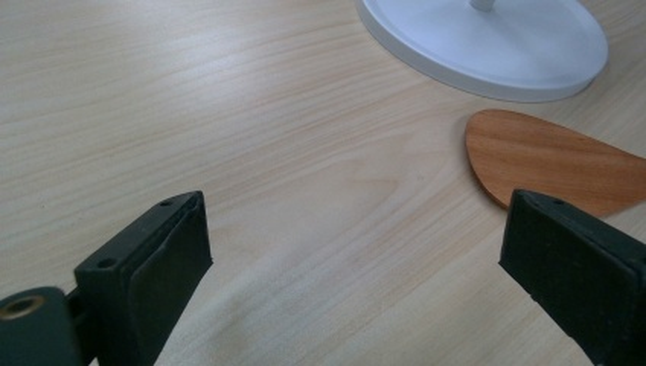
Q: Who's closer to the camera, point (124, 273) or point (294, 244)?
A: It looks like point (124, 273) is nearer.
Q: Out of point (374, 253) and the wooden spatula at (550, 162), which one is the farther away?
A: The wooden spatula at (550, 162).
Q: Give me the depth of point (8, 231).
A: Approximately 13.9 centimeters.
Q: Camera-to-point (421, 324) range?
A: I'd say 13.8 centimeters.
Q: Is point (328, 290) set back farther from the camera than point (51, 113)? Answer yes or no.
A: No.
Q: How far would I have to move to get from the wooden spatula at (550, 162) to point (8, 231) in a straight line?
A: approx 27.2 centimeters
